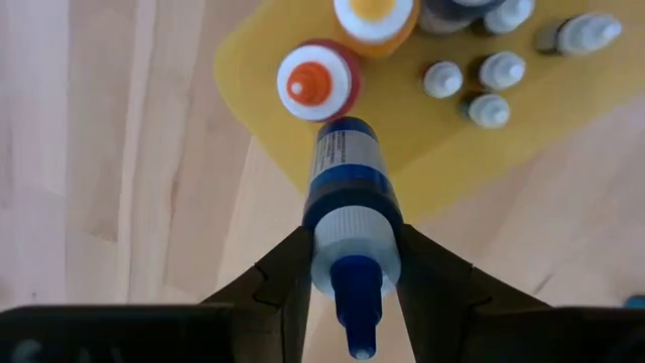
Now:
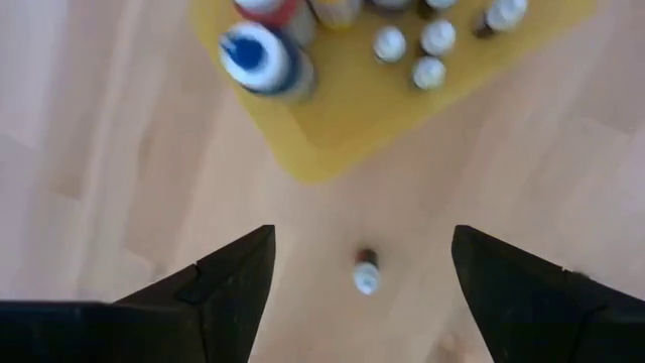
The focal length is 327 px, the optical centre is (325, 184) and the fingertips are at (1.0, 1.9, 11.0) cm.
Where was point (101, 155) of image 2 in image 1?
[130, 200]
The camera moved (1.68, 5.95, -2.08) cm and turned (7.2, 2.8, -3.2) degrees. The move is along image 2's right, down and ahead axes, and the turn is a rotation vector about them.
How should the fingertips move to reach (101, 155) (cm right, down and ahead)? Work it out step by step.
Match in image 1: (130, 200)
Lens distortion: small
Corrected for the turn = (130, 200) rotated by (-7.2, -2.8, 3.2) degrees = (103, 231)
Disparity in y = 231 - 155 = 76 px
Pixels from centre = 231 - 184 = 47 px
Depth = (focal length × move down - pixels from centre × move ahead) / disparity = (327 × 5.95 - 47 × (-2.08)) / 76 = (1945.65 - (-97.76)) / 76 = 2043.41 / 76 = 26.9 cm
Right of the camera ≈ -18.6 cm
Down from the camera ≈ -2.4 cm
From the fingertips = (right, down, depth) - fingertips = (-18.6, -2.4, 26.9) - (1.0, 1.9, 11.0) = (-19.6, -4.3, 15.9) cm
Between the fingers? no
